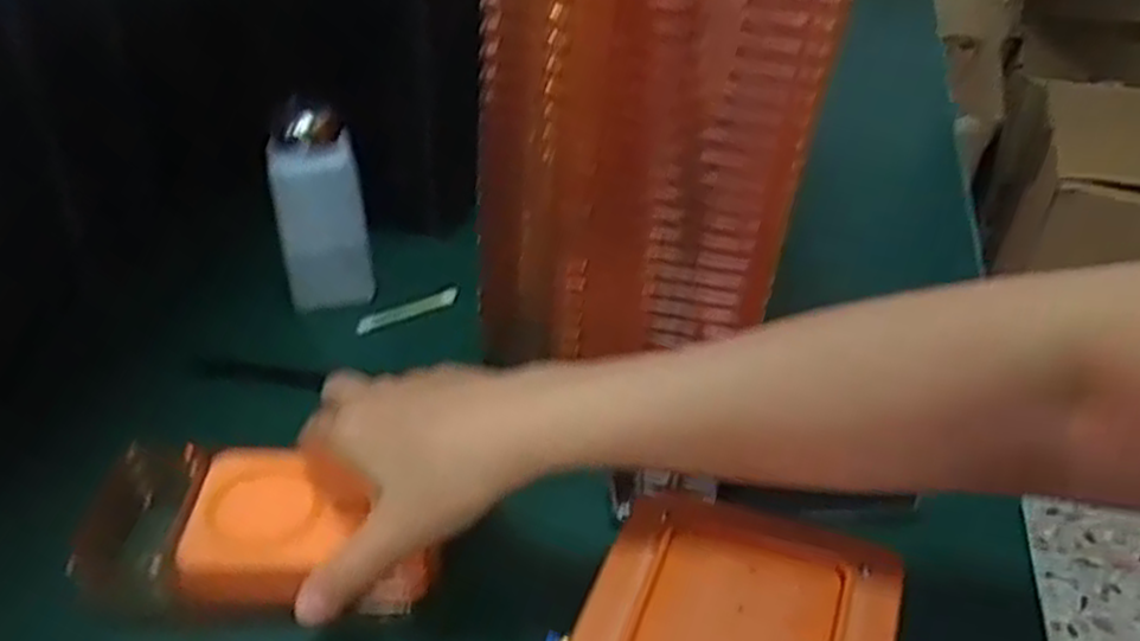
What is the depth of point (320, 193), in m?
0.58
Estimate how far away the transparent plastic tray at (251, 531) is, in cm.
45.4
